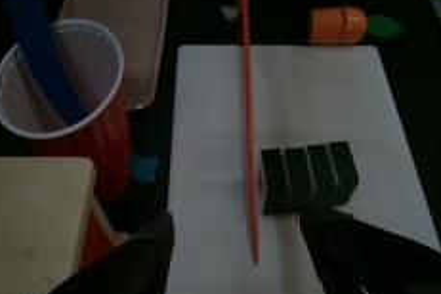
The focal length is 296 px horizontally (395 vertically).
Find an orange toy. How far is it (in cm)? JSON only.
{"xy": [333, 24], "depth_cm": 39.8}
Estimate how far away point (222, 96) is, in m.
0.371
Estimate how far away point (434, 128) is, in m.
0.361
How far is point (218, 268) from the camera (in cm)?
28.4
